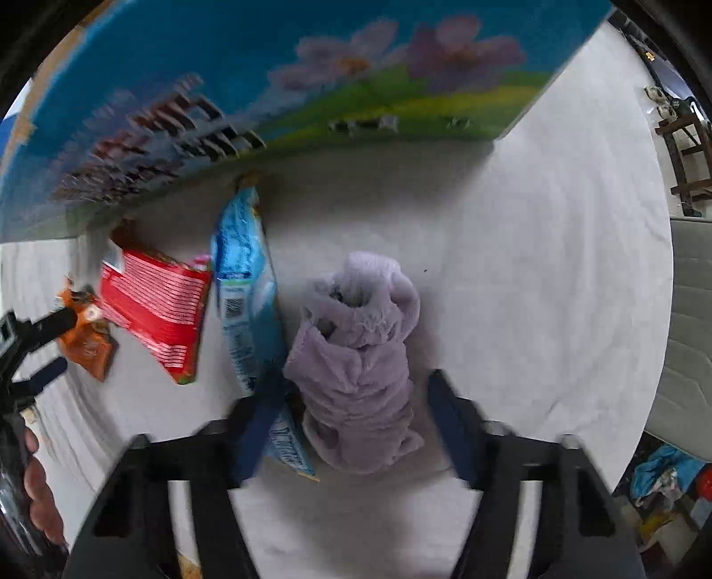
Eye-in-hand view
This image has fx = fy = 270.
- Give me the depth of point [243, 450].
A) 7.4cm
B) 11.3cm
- A)
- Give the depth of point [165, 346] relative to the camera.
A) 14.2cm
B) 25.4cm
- A)
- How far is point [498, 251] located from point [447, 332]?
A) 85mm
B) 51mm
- B)
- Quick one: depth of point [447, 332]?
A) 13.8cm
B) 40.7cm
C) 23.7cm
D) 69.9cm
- A)
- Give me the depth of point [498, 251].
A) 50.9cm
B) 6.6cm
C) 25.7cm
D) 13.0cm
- D)
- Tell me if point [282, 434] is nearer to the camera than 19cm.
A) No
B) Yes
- B)
